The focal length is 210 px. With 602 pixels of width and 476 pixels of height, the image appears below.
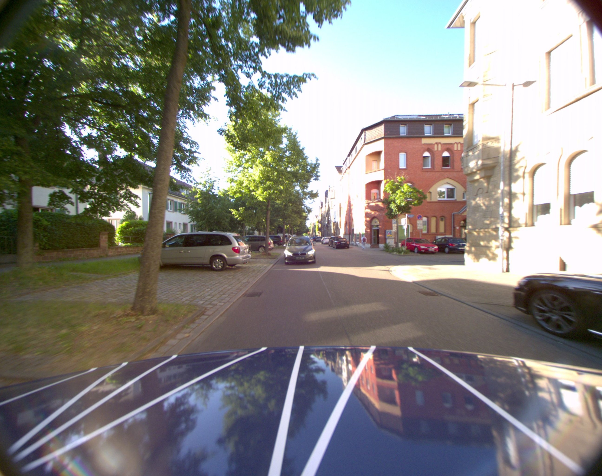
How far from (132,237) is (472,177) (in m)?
21.4

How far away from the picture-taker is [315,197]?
88.6 ft

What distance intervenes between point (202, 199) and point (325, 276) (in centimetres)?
1354

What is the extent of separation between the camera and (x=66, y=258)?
10.9 m

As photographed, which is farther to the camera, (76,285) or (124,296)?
(76,285)

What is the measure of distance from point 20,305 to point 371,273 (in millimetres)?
11123

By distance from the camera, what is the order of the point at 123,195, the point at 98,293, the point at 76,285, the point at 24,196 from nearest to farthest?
the point at 24,196, the point at 98,293, the point at 76,285, the point at 123,195

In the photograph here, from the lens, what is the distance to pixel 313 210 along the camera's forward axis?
92.1 feet

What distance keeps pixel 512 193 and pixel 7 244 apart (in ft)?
68.0

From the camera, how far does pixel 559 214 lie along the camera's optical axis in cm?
642

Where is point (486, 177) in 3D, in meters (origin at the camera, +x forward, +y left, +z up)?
(8.71, -7.61, 2.57)

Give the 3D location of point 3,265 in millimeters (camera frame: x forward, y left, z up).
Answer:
(8804, 12459, -1049)

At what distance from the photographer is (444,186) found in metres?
24.9

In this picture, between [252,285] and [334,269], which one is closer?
[252,285]

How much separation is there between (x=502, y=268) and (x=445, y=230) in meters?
19.6

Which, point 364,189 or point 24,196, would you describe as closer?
point 24,196

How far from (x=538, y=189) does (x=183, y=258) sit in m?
13.9

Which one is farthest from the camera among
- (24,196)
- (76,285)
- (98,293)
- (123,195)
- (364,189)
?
(364,189)

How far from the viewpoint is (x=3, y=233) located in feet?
30.5

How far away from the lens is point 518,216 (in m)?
7.59

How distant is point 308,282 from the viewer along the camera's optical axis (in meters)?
7.94

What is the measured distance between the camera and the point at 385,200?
81.6 ft

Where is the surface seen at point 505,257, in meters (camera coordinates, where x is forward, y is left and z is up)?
(8.07, -7.75, -0.64)
